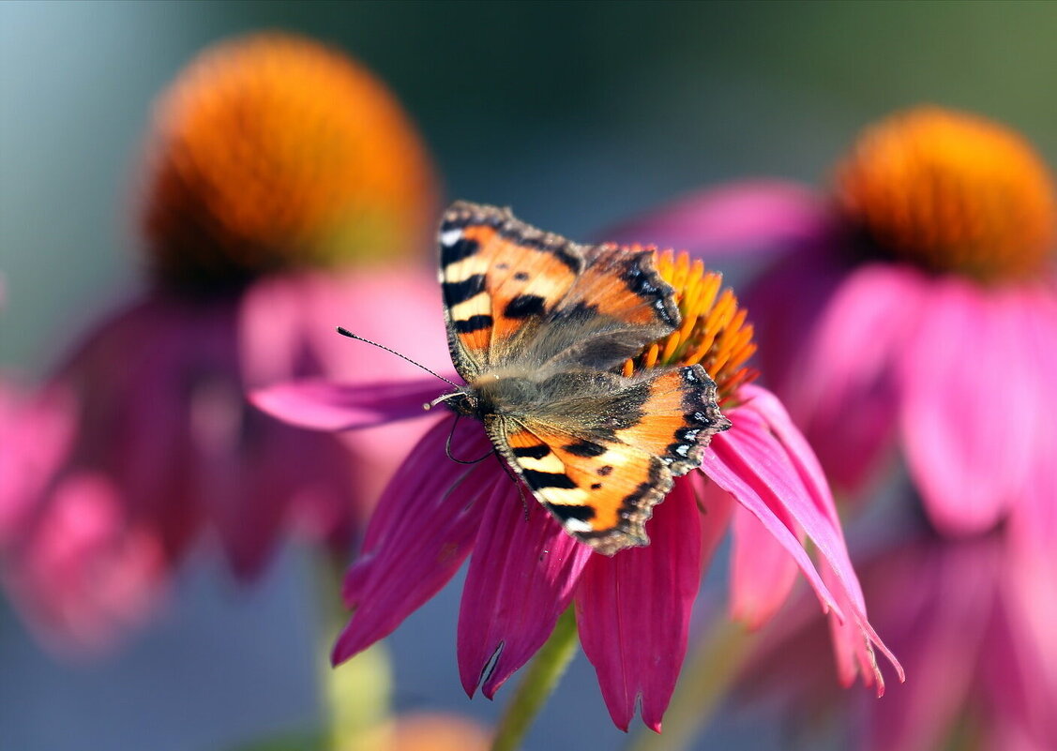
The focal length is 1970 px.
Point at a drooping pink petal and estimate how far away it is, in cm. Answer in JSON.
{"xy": [804, 507], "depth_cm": 23.3}
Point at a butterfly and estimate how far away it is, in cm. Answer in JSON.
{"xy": [572, 369], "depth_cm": 26.2}
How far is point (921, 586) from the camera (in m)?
0.353
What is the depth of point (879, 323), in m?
0.322
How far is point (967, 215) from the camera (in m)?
0.348
